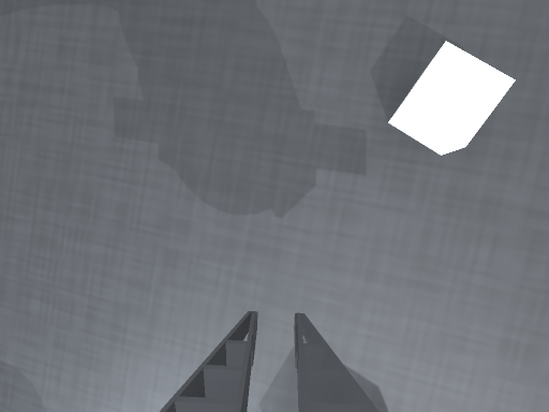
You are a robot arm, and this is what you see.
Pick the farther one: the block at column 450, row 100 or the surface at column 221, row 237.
The surface at column 221, row 237
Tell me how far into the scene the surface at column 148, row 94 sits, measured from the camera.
Roughly 8.0 inches
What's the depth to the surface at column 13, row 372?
Roughly 9.1 inches
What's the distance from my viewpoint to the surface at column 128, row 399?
Roughly 8.5 inches
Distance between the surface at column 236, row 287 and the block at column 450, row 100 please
Roughly 5.9 inches
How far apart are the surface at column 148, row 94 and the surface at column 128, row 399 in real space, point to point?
Roughly 8.0 inches
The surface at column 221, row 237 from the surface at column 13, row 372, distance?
Roughly 7.5 inches
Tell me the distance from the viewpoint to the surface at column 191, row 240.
Roughly 7.9 inches
